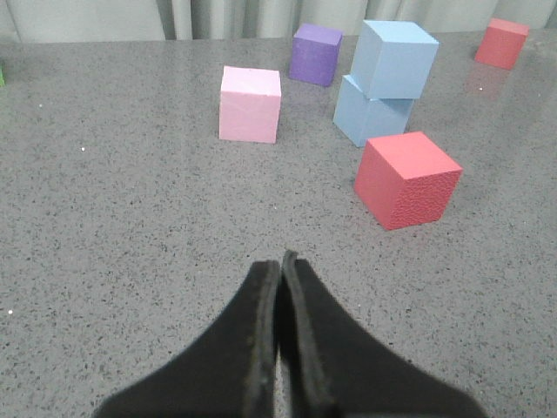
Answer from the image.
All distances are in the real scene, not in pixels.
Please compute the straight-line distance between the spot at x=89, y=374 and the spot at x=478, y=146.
18.4in
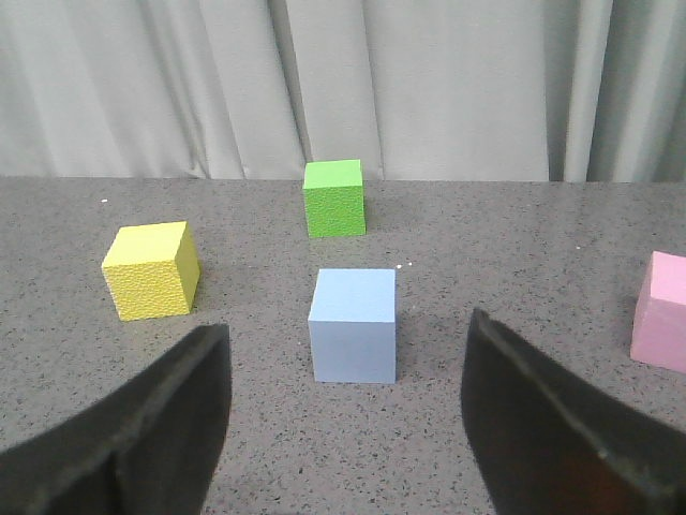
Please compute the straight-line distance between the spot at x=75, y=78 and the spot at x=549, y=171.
23.2in
